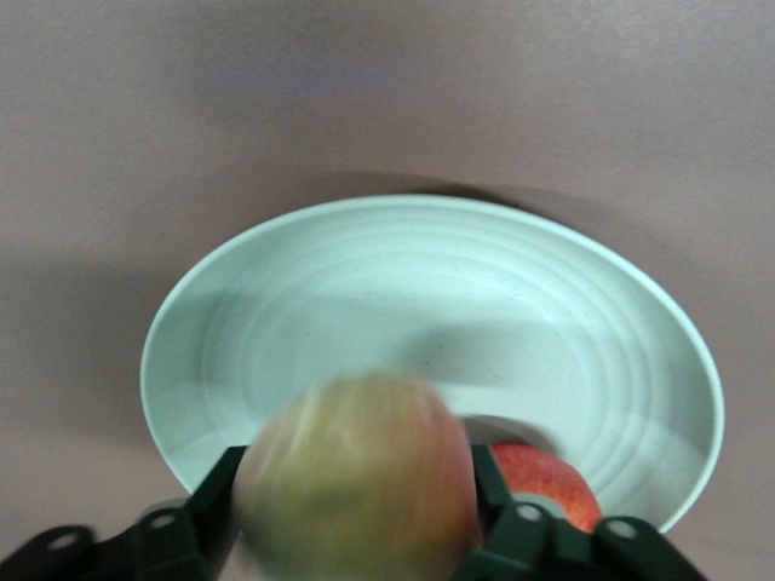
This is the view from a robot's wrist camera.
Question: With respect to the gripper, is the red-orange pomegranate-like fruit @ [547, 481] located on the left or on the right?
Answer: right

Question: From where this photo was taken, how far away is the red-orange pomegranate-like fruit @ [547, 481] (millimeters)? Digits only.
Answer: 178

